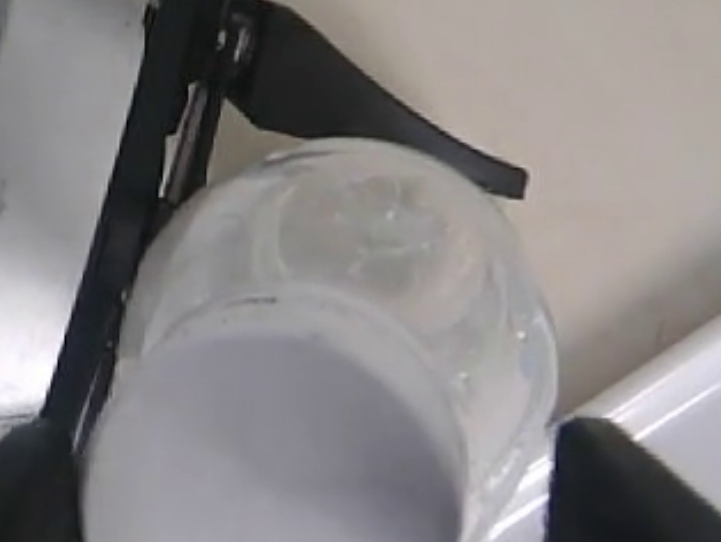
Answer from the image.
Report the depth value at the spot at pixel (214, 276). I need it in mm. about 154mm
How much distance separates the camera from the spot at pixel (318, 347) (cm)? about 11.5cm
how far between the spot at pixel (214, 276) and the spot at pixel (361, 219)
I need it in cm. about 2.3cm
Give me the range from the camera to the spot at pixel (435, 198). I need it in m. about 0.173m
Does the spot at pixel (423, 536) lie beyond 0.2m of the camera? no
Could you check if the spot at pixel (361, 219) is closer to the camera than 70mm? no
